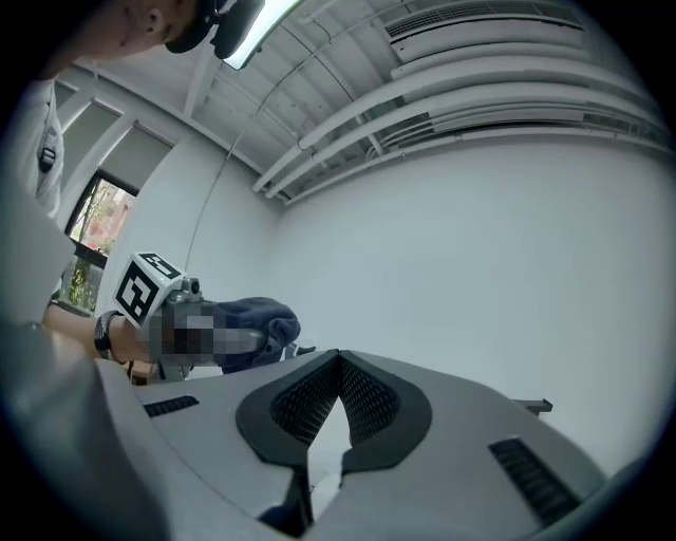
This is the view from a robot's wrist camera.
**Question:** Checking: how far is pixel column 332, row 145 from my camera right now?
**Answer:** 39.6 inches.

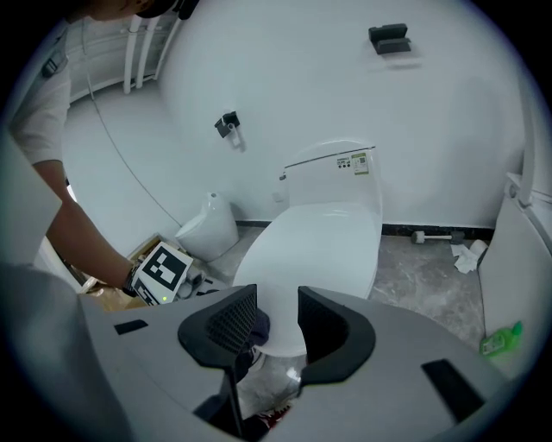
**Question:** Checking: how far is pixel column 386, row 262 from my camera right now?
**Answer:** 23.3 inches.

